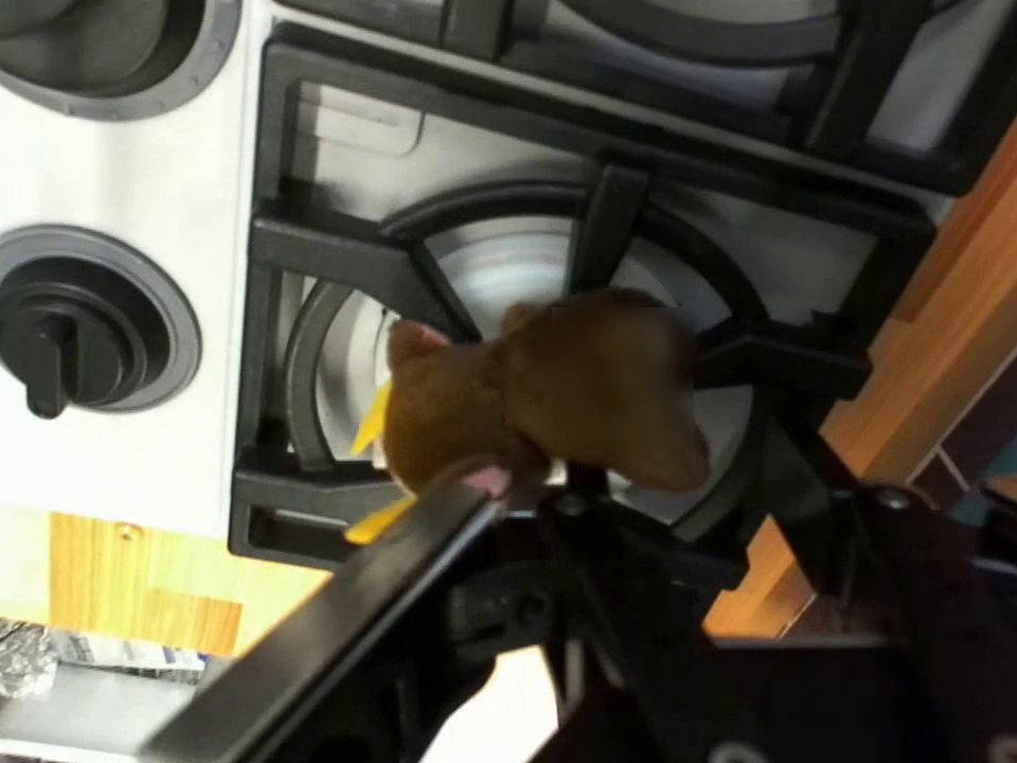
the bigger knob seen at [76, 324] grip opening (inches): 1.3
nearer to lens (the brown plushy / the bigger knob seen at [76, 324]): brown plushy
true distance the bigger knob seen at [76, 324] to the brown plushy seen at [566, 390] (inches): 4.3
